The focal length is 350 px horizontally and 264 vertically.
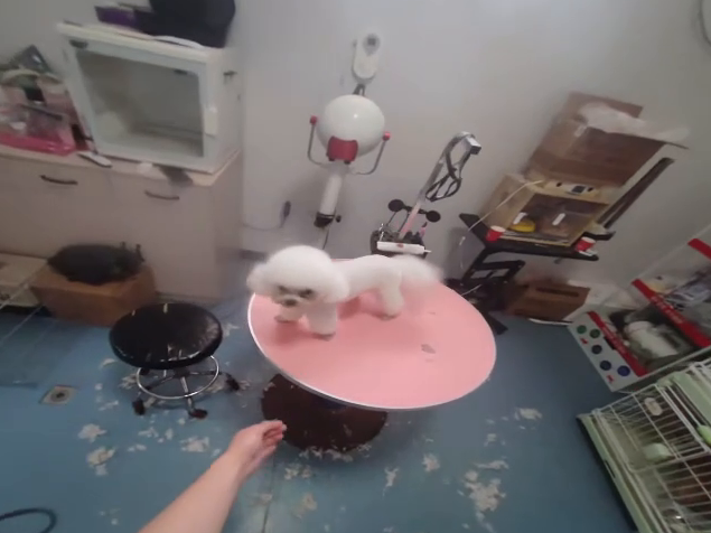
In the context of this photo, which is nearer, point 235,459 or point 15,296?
point 235,459

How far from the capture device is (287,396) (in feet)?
4.86

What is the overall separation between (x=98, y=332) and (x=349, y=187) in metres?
1.55

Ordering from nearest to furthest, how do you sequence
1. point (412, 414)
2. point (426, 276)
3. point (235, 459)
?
point (235, 459) → point (426, 276) → point (412, 414)

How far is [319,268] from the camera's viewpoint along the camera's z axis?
70.9cm

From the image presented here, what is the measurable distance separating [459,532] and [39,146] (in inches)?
98.42

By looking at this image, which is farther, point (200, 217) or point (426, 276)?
point (200, 217)

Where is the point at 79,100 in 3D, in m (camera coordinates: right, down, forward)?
(-0.975, -0.764, 1.342)

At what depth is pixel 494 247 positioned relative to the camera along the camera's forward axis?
1730mm

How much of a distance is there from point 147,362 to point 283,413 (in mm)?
678

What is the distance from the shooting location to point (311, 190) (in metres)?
2.07

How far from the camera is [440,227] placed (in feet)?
7.13

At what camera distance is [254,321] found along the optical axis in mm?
910

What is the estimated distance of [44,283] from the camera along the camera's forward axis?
1.48m

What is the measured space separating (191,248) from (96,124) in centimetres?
68.3

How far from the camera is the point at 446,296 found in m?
1.12

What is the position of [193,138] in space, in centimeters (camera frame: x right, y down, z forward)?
(-60.6, -61.9, 140.9)

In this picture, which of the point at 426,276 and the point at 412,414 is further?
the point at 412,414

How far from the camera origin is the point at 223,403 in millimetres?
1392

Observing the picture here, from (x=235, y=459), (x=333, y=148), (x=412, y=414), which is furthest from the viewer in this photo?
(x=412, y=414)

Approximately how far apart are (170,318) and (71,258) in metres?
0.75

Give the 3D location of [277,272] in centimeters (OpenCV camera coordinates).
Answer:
(-15.6, 1.7, 69.9)

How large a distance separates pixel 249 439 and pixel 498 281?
2074mm
